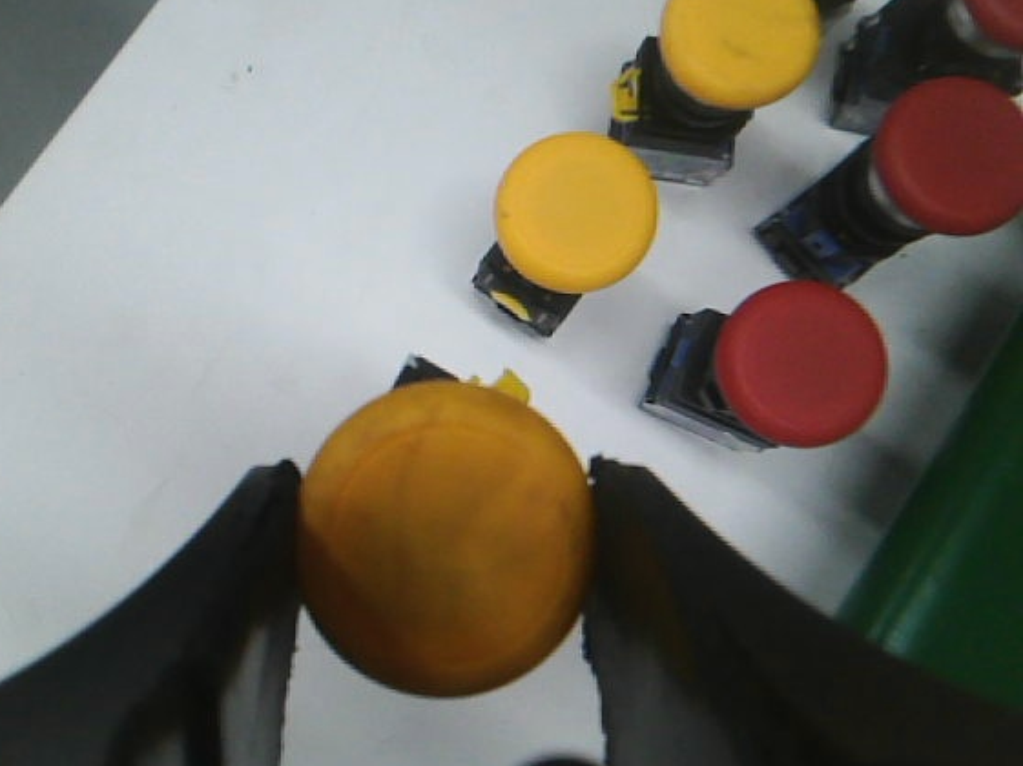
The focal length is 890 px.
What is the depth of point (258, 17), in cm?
29.4
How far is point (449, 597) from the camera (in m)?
0.111
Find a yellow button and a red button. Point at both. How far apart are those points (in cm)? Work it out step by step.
Yellow button: at (575, 196), depth: about 20.8 cm
Red button: at (801, 365), depth: about 20.3 cm
Gap across the image: about 6.4 cm
Depth gap = 20.8 - 20.3 = 0.5 cm
Straight-line distance = sqrt(gap across the image^2 + depth gap^2) = sqrt(6.4^2 + 0.5^2) = 6.4 cm
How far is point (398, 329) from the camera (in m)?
0.280
